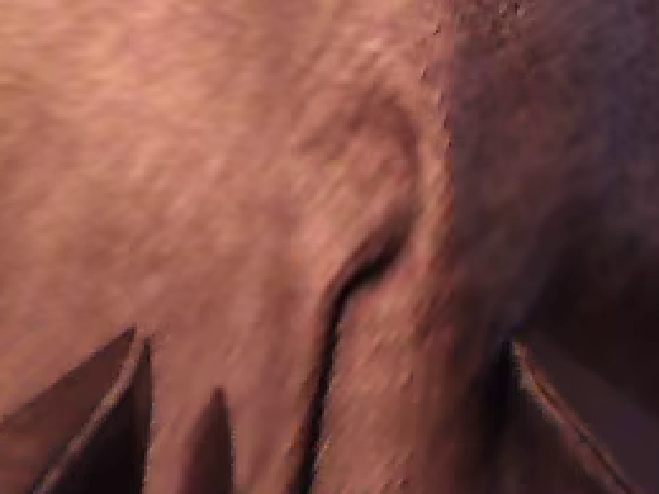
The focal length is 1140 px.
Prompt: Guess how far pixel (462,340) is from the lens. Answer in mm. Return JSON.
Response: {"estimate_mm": 128}

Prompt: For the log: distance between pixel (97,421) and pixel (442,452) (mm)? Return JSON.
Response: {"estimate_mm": 39}

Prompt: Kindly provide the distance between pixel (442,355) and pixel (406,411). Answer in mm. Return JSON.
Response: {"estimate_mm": 7}

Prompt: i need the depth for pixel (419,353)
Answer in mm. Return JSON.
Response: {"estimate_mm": 127}

